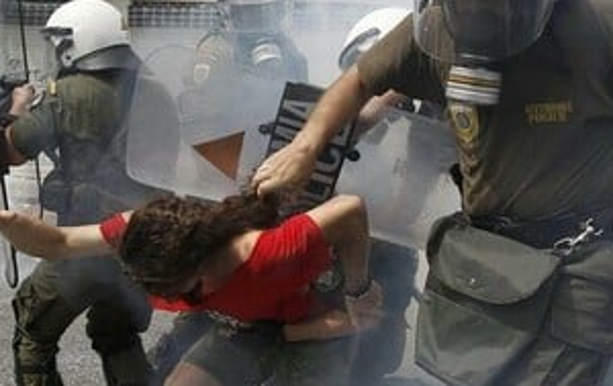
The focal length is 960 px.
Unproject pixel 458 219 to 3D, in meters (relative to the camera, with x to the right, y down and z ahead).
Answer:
(0.35, 0.06, 2.20)

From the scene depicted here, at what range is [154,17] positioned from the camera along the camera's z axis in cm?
1466

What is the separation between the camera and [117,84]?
10.2 ft

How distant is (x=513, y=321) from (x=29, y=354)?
1.64 m

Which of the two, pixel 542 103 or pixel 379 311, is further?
pixel 379 311

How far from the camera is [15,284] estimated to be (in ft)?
10.4

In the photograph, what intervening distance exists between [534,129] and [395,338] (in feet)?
4.47

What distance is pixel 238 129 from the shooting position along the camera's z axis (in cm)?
295

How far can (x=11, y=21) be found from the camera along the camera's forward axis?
356 centimetres

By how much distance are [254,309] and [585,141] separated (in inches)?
38.5

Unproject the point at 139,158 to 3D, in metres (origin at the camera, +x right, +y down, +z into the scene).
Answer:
(-0.52, -0.11, 3.03)

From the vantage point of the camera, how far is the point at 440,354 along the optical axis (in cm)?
206

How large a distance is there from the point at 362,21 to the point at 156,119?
2.90 ft

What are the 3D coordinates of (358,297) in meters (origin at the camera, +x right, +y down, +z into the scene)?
(0.14, 0.29, 2.64)

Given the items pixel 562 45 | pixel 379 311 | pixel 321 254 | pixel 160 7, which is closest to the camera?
pixel 562 45

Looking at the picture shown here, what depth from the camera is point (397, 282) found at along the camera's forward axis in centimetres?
328

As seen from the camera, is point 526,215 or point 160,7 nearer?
point 526,215

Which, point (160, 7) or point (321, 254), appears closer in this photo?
point (321, 254)

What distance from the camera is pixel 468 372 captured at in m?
1.97

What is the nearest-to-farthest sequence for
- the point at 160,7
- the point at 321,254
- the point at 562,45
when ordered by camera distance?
1. the point at 562,45
2. the point at 321,254
3. the point at 160,7

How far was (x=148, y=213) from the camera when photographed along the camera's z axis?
224 centimetres

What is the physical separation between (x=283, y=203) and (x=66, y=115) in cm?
79

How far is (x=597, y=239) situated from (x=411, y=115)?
86 centimetres
